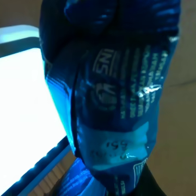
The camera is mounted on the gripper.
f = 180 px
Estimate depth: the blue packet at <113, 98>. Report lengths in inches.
2.1
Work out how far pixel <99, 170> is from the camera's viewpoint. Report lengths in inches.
2.5
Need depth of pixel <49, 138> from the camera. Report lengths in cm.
11.4
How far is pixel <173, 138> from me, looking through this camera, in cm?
20.5
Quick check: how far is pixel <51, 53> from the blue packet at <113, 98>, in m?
0.031
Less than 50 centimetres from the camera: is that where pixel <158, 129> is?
Yes.
